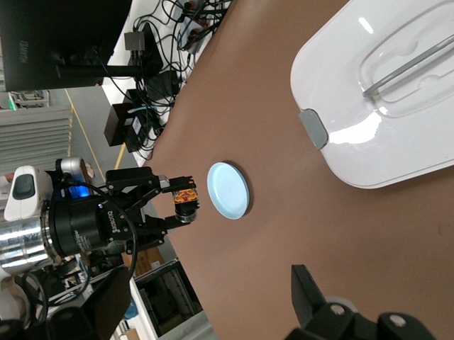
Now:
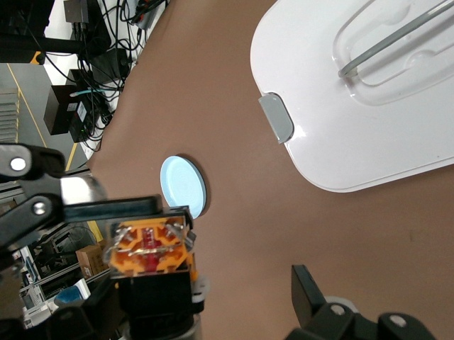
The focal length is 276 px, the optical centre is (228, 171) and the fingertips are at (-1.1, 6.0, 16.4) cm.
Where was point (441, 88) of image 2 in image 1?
[446, 104]
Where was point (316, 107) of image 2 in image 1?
[345, 120]
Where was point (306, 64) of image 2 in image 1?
[337, 86]
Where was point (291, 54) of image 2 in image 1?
[324, 79]
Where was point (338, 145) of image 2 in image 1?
[365, 150]
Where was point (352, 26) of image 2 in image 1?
[373, 57]
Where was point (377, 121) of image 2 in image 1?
[396, 130]
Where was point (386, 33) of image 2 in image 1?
[401, 62]
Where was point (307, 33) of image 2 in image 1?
[337, 63]
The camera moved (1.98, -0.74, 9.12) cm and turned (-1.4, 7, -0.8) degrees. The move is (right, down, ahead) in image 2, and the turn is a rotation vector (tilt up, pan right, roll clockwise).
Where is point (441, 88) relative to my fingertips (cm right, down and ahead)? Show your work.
In image 1: (446, 104)
Lens distortion: small
With the camera's turn undone = (446, 104) rotated by (1.4, -7, 0.8) degrees = (398, 105)
Disparity in x = 398 - 441 = -43 px
Pixels from centre = 398 - 228 = 170 px
Depth = (focal length * move right - pixels from centre * move ahead) / disparity = (276 * 1.98 - 170 * 9.12) / (-43) = (546.48 - 1550.4) / (-43) = -1003.92 / (-43) = 23.3 cm
Right of the camera: about 18.2 cm
Down from the camera: about -7.1 cm
Offset = (right, down, depth) - fingertips = (18.2, -7.1, 23.3) - (-1.1, 6.0, 16.4) = (19.3, -13.1, 6.9) cm
Between the fingers? no
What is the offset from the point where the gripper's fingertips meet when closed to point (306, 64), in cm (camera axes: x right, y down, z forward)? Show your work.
In image 1: (337, 86)
Lens distortion: small
With the camera's turn undone = (337, 86) rotated by (1.4, -7, 0.8) degrees = (301, 83)
Disparity in y = 83 - 64 = 19 px
Pixels from centre = 83 - 171 = -88 px
Depth = (focal length * move down - pixels from centre * move ahead) / disparity = (276 * (-0.74) - (-88) * 9.12) / 19 = (-204.24 - (-802.56)) / 19 = 598.32 / 19 = 31.5 cm
Right of the camera: about 9.0 cm
Down from the camera: about -12.4 cm
Offset = (right, down, depth) - fingertips = (9.0, -12.4, 31.5) - (-1.1, 6.0, 16.4) = (10.1, -18.4, 15.1) cm
Between the fingers? no
